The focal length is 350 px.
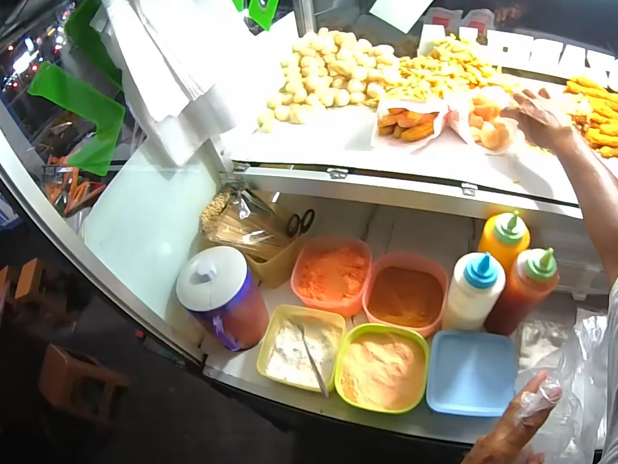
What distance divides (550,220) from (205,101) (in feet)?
1.899

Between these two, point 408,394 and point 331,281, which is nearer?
point 408,394

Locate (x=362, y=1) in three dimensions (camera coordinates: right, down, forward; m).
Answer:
(0.149, -0.899, 1.122)

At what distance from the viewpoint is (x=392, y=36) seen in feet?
2.853

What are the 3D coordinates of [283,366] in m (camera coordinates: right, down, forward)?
(-0.049, 0.218, 0.542)

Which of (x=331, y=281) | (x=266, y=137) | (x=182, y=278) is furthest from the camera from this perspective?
(x=266, y=137)

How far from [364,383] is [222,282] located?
26.2cm

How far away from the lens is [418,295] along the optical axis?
1.840 ft

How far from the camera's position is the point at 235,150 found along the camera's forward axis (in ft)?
2.130

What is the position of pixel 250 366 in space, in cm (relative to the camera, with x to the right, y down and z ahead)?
(-11.4, 23.6, 58.7)

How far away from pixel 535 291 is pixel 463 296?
10.5 centimetres

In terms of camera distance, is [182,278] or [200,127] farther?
[182,278]

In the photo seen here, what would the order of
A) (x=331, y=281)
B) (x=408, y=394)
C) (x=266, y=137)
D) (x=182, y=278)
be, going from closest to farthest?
(x=408, y=394), (x=182, y=278), (x=331, y=281), (x=266, y=137)

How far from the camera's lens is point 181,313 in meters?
0.568

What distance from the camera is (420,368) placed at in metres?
0.474

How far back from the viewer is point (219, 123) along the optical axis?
1.658 feet

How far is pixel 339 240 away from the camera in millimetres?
722

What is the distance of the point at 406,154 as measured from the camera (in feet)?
1.794

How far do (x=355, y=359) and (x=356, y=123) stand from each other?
0.438 metres

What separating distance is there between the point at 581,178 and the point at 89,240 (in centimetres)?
61.9

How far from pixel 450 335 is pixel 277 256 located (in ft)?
1.073

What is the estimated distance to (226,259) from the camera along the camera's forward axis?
53.8 cm

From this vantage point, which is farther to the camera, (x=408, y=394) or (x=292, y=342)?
(x=292, y=342)
